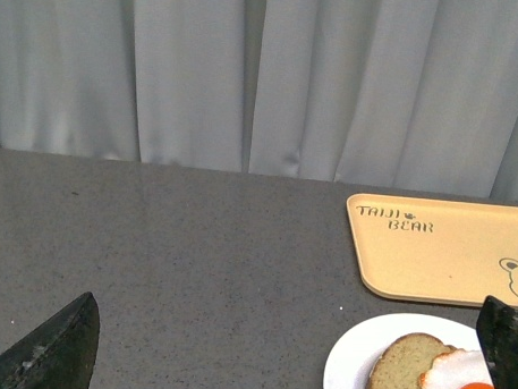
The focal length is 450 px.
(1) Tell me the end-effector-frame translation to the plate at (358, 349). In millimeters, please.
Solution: Right by 100 millimeters; down by 242 millimeters; forward by 231 millimeters
